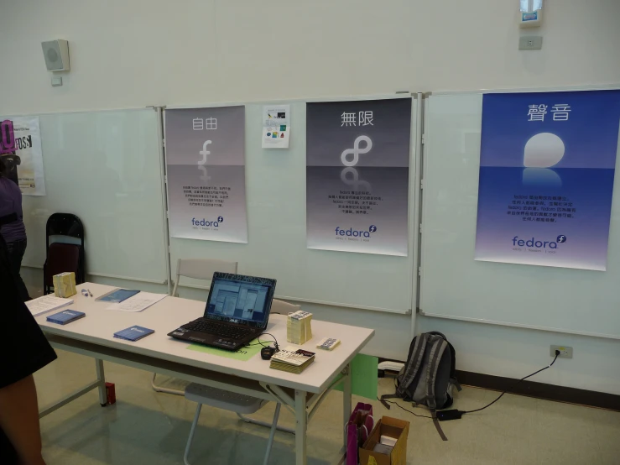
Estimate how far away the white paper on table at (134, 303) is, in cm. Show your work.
Endpoints: (108, 308), (167, 295)
Real size ~ 34.3 cm
Size in the image = sqrt((167 - 108)**2 + (308 - 295)**2) = 60 px
Focal length ~ 470 px
Depth = focal length * real size / size in the image = 470 * 34.3 / 60 = 268.7 cm
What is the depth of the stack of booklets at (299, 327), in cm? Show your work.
Endpoints: (299, 310), (299, 345)
Real size ~ 15.5 cm
Size in the image = 345 - 310 = 35 px
Depth = focal length * real size / size in the image = 470 * 15.5 / 35 = 208.1 cm
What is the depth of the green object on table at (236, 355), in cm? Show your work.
Endpoints: (187, 348), (262, 344)
Real size ~ 32.1 cm
Size in the image = sqrt((262 - 187)**2 + (348 - 344)**2) = 75 px
Depth = focal length * real size / size in the image = 470 * 32.1 / 75 = 201.2 cm
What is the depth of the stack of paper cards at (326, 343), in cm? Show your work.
Endpoints: (316, 347), (340, 340)
Real size ~ 11.0 cm
Size in the image = sqrt((340 - 316)**2 + (347 - 340)**2) = 25 px
Depth = focal length * real size / size in the image = 470 * 11.0 / 25 = 206.8 cm
